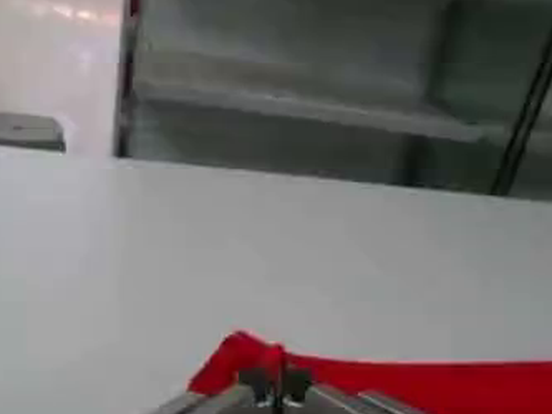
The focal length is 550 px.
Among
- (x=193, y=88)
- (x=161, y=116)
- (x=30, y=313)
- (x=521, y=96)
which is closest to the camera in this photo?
(x=30, y=313)

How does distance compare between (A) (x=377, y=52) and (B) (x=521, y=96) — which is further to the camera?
(A) (x=377, y=52)

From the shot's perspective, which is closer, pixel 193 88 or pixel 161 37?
pixel 193 88

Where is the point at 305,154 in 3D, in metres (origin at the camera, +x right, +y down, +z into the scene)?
(0.091, -0.162, 1.747)

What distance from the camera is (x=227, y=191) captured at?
0.540 m

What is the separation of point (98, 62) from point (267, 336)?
5.154ft

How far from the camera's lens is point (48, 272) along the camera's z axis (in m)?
0.347

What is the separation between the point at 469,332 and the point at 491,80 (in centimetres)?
127.0

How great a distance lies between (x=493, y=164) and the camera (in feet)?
4.814

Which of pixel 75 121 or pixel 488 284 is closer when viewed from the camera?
pixel 488 284

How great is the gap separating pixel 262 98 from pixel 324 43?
468 millimetres

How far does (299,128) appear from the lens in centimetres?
170.5

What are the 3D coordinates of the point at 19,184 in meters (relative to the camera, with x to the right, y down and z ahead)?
(-0.222, -0.019, 0.459)

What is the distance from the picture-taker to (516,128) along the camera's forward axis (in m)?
1.386

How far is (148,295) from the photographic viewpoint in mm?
345

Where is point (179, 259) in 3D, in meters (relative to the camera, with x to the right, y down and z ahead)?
(-0.071, 0.039, 0.399)

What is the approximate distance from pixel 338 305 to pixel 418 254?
140mm

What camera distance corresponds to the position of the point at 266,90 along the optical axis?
1337mm

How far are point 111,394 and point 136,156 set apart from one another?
4.667 feet

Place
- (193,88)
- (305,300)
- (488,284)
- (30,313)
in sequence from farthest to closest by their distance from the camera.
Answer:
1. (193,88)
2. (488,284)
3. (305,300)
4. (30,313)

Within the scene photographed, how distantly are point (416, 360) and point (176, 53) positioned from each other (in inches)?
52.14

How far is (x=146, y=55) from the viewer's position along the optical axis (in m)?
1.443

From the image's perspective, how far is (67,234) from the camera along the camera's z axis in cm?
39.8
